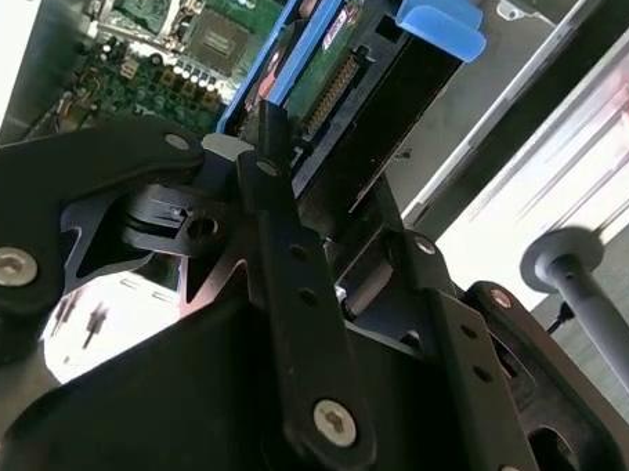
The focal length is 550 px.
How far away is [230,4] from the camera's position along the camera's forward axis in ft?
1.298

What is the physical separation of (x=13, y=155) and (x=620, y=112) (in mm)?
520

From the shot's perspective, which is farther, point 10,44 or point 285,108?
point 10,44

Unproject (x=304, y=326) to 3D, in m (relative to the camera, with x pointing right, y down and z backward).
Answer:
(-0.001, 0.013, -0.078)

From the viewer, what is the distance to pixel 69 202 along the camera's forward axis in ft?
0.263

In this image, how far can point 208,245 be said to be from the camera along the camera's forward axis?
0.366 ft

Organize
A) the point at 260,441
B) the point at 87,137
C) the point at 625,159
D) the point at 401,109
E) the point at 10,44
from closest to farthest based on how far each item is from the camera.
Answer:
the point at 260,441 < the point at 87,137 < the point at 401,109 < the point at 10,44 < the point at 625,159

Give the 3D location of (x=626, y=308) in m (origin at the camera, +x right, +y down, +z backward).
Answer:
(1.003, 0.232, -1.863)

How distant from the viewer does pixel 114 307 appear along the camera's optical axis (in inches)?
23.15

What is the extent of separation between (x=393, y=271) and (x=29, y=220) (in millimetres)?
75

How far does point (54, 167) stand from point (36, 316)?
1.17 inches

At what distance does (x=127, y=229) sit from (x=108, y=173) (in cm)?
1.6

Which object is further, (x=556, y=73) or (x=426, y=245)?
(x=556, y=73)

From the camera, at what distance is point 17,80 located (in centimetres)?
28.4

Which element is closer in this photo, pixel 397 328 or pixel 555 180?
pixel 397 328

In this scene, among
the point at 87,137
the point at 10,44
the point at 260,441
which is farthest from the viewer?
the point at 10,44

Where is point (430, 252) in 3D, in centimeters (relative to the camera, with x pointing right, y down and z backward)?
(2.6, 0.4, -12.8)

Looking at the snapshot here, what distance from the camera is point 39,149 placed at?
0.085 metres

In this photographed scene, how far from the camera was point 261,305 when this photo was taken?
0.080m

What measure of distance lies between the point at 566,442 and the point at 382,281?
4.5 cm

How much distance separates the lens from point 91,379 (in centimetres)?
6.3

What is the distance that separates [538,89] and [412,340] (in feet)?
0.744

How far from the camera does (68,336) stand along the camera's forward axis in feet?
2.025
